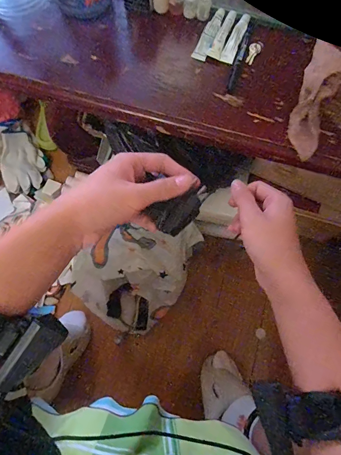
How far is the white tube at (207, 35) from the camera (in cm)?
53.3
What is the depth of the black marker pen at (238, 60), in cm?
52.1
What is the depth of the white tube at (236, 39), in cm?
52.6
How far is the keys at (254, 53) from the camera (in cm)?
52.2
